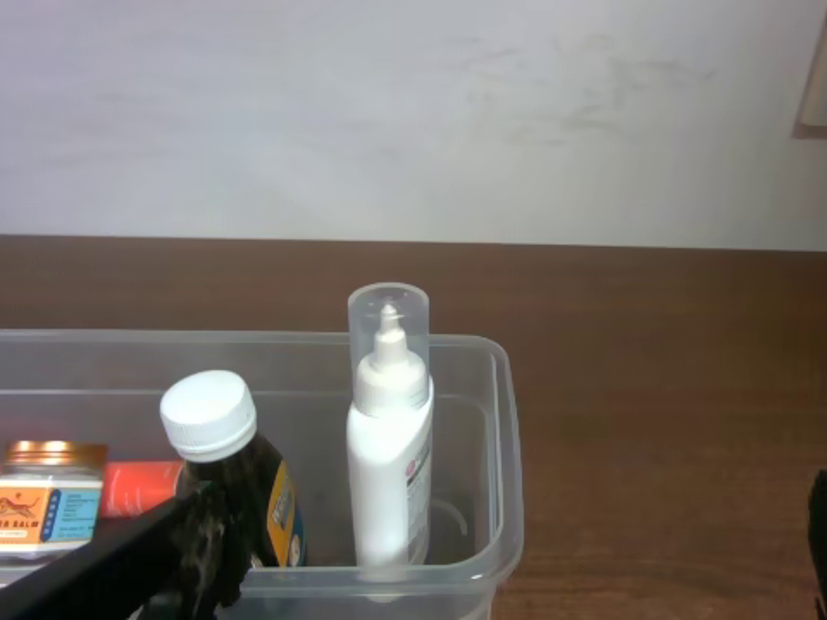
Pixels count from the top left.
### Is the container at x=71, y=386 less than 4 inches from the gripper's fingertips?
No

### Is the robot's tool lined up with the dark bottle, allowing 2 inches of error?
No

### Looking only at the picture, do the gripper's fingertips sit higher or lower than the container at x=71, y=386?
Lower

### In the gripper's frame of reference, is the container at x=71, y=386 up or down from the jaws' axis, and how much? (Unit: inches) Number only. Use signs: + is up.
-3.1

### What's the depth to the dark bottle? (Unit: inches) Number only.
7.8

